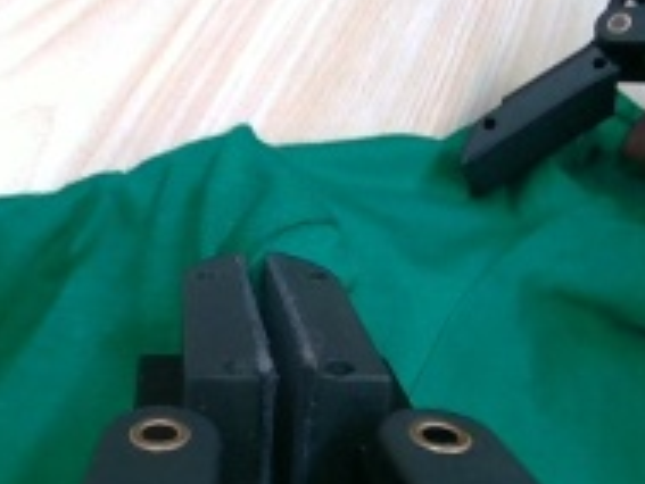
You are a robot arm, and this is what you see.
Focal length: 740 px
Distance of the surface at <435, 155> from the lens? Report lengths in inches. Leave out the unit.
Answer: 8.1
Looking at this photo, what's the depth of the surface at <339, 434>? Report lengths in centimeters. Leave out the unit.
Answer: 8.0
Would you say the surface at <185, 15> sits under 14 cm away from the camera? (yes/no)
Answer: No.
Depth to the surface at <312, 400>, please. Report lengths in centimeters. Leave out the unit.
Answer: 7.9
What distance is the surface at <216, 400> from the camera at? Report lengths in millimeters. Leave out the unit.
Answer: 78
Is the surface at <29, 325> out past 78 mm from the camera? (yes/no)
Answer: Yes.
